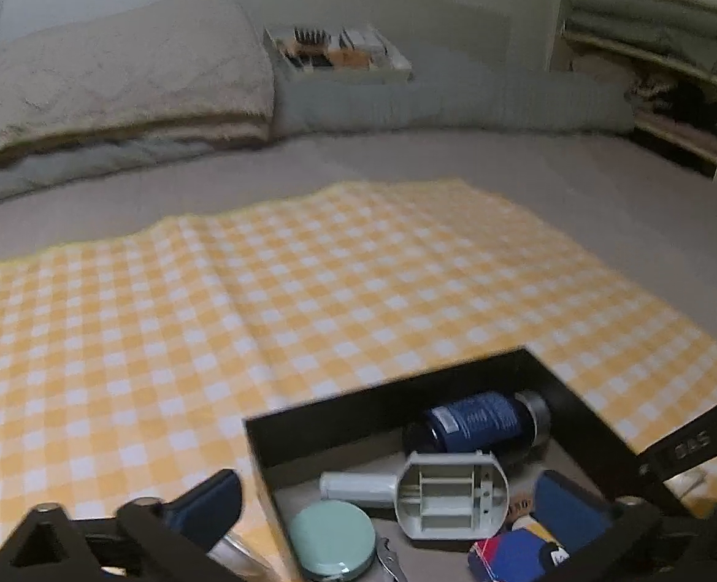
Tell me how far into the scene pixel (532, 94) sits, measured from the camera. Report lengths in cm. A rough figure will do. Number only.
125
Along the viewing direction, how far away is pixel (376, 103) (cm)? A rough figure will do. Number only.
105
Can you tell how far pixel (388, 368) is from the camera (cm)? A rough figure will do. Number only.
37
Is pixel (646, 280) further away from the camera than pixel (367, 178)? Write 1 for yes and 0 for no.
0
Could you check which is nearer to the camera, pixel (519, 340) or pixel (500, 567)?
pixel (500, 567)
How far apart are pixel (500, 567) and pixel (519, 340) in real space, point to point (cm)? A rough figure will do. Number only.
25
